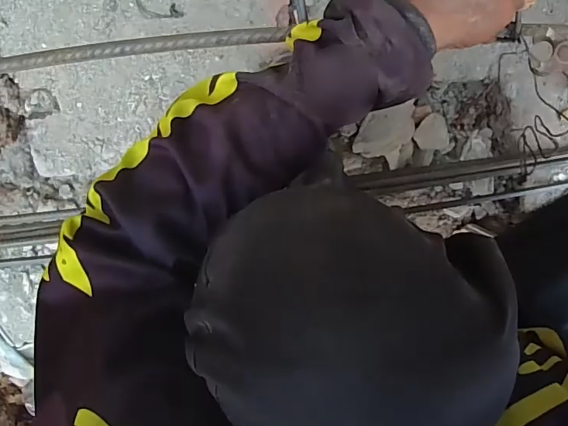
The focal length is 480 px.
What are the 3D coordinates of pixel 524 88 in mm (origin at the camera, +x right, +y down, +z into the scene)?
(323, -168, 571)

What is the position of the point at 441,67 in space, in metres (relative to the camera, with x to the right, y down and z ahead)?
(0.193, -0.181, 0.549)

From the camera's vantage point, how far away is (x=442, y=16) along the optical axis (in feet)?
0.787

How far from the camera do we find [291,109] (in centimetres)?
25.7

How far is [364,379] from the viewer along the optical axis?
12.9 cm

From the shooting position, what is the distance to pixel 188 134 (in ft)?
0.872

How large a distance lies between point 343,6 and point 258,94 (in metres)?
0.070

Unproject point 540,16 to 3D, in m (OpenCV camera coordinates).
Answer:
(0.332, -0.260, 0.527)

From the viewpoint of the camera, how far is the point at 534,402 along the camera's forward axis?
8.39 inches

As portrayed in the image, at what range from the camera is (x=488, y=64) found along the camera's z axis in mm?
549

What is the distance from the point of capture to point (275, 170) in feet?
0.875

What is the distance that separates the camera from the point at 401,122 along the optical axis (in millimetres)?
635

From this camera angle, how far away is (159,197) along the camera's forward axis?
0.258m
